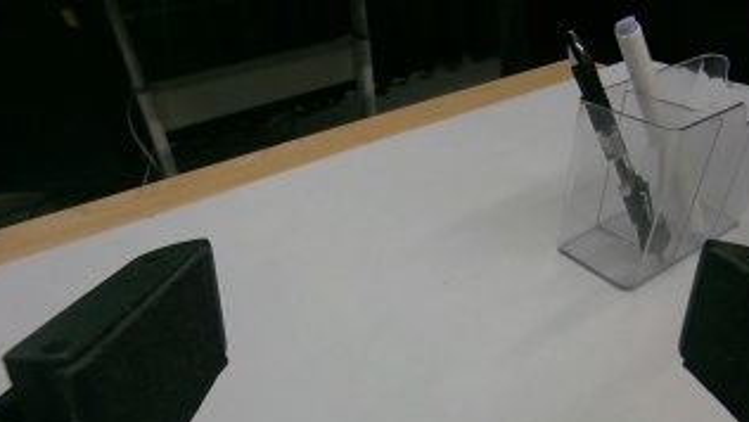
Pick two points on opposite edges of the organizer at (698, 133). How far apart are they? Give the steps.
Actual size: about 16.2 cm
Edge pixels: (607, 278), (708, 56)
Size in the image = sqrt((708 - 607)^2 + (278 - 56)^2) = 244 px
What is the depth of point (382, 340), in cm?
28.7
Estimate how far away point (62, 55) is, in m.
1.477
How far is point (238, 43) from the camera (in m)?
1.978
